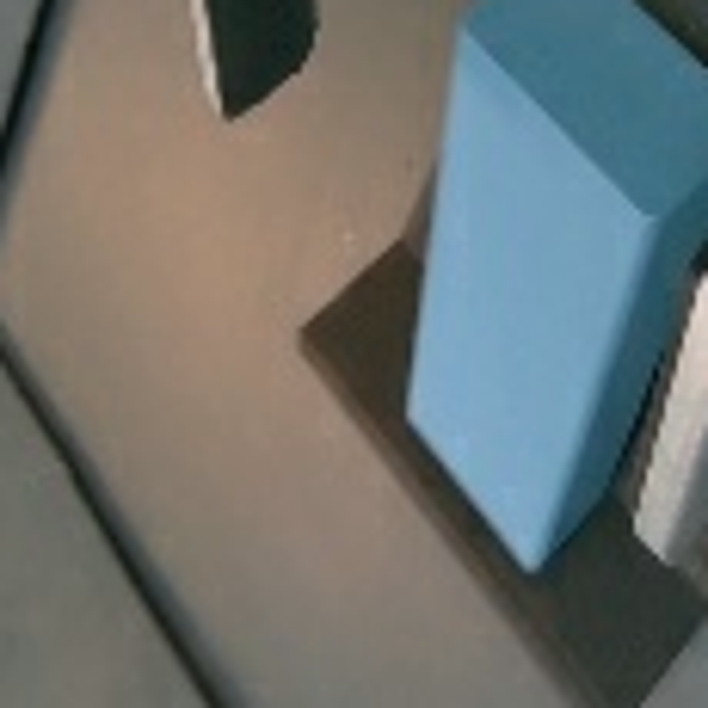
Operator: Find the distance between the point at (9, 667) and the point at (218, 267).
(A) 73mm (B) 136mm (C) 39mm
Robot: (B)
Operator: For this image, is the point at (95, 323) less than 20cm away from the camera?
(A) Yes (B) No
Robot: (B)
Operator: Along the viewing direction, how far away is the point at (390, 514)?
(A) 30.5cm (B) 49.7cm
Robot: (A)
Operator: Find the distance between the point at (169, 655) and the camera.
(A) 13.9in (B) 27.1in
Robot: (A)
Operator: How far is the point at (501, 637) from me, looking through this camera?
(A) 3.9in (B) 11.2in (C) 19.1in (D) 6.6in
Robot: (B)
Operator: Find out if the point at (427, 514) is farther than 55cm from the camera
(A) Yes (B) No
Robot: (B)
